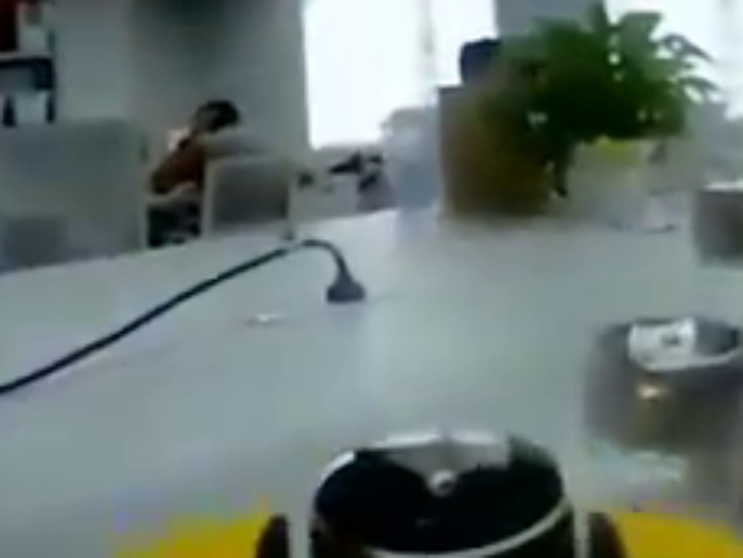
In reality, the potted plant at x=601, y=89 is 299 mm wide.
